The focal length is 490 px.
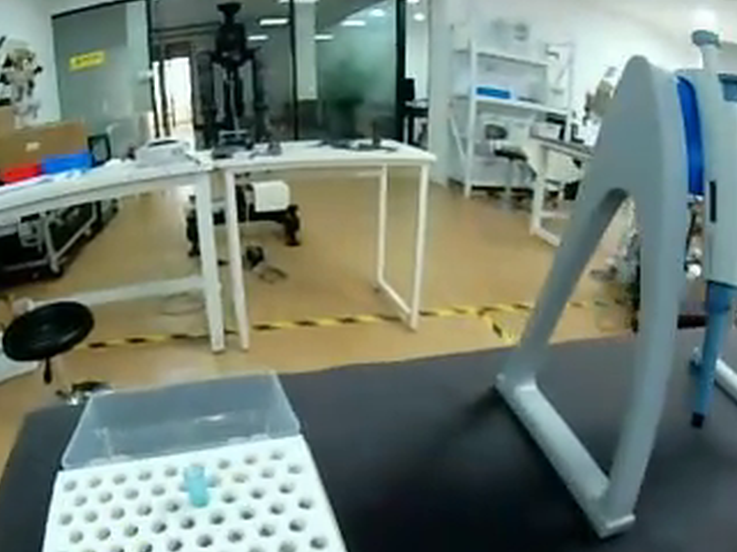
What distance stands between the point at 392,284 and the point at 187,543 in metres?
2.360

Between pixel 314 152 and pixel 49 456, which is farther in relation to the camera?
pixel 314 152

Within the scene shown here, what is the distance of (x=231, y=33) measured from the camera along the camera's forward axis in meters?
2.637

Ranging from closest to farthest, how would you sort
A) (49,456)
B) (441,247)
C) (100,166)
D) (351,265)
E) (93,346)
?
(49,456)
(100,166)
(93,346)
(351,265)
(441,247)

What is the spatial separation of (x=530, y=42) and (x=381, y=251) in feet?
11.335

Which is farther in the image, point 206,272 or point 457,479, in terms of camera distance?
point 206,272

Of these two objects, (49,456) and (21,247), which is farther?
(21,247)

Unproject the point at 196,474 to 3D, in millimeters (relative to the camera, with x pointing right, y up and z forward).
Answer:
(-71, -82, 182)

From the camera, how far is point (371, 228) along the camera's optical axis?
133.18 inches

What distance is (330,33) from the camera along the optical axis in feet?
17.513

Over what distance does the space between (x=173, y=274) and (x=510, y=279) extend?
6.137ft

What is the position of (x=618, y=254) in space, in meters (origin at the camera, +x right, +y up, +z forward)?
(1.656, 0.232, 2.973)

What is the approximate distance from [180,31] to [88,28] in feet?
3.578

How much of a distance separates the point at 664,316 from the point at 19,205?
170.3 centimetres

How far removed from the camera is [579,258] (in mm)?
301

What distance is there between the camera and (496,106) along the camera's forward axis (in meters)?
4.508

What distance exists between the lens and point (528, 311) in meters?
2.355

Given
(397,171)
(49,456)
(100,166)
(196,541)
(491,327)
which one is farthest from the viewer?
(397,171)

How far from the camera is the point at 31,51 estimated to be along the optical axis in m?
3.624

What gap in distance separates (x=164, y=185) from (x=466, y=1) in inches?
157.04

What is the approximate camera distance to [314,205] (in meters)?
3.932

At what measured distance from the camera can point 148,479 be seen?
0.632 ft

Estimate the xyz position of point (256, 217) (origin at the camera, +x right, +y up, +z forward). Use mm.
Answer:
(-696, 390, 3073)
